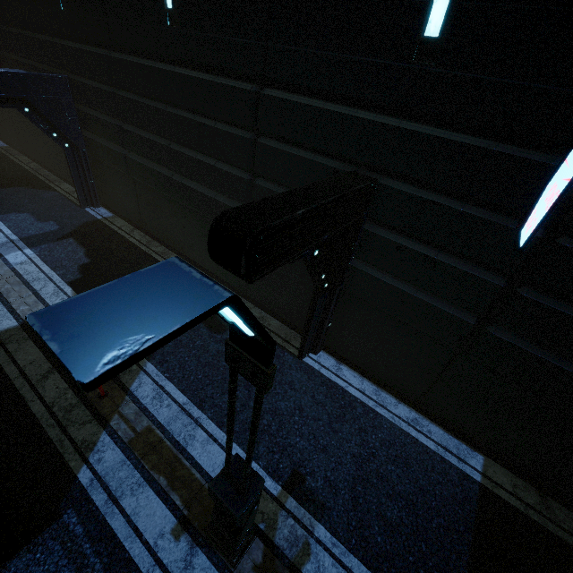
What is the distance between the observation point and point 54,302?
8.33 m

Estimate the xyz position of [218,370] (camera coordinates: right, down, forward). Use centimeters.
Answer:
(-173, 214, 734)

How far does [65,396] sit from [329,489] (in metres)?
5.91

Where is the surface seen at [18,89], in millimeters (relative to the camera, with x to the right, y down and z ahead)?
(-8869, -6500, 9477)

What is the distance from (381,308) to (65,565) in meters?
6.98

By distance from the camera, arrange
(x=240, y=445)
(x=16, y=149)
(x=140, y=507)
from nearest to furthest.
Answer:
1. (x=140, y=507)
2. (x=240, y=445)
3. (x=16, y=149)

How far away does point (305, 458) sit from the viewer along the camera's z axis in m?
5.97

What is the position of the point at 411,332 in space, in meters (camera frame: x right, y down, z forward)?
(2.87, 1.06, 6.59)

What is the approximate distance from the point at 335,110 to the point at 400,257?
3.07 metres

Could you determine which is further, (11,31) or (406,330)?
(11,31)

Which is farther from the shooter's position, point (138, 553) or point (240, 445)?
point (240, 445)

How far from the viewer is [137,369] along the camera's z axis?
7016mm

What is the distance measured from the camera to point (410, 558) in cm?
496

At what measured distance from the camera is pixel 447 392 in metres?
6.69

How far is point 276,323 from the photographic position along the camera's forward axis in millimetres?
8961

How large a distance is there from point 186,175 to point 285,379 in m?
6.61

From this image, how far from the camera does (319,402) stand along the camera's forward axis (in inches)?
277

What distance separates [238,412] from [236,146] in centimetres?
636

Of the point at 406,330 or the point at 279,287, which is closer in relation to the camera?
the point at 406,330

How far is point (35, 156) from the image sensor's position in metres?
16.2

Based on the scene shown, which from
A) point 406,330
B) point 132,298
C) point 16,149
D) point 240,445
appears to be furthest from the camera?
point 16,149

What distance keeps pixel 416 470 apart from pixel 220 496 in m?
4.85

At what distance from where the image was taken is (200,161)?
318 inches
